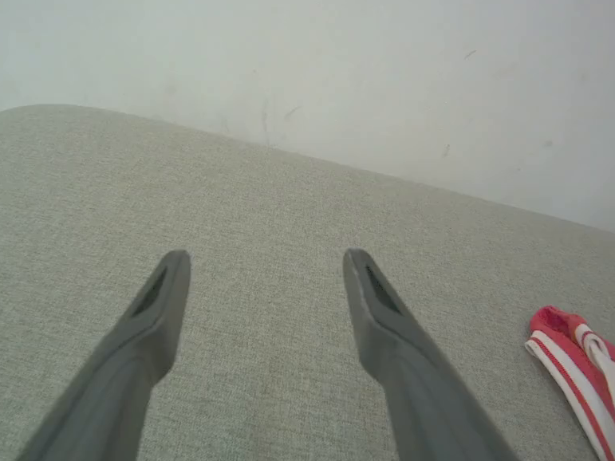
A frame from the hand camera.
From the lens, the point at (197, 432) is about 7in away.
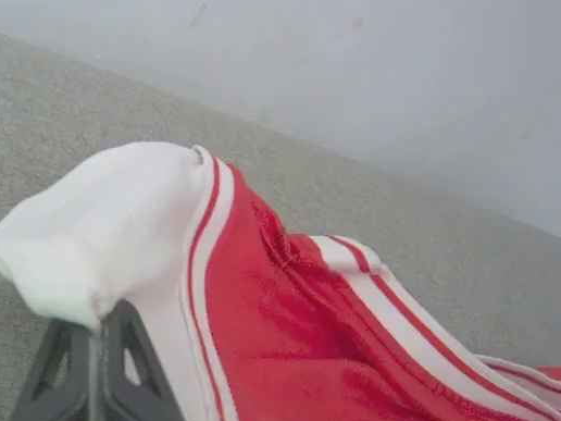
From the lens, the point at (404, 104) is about 22in away.
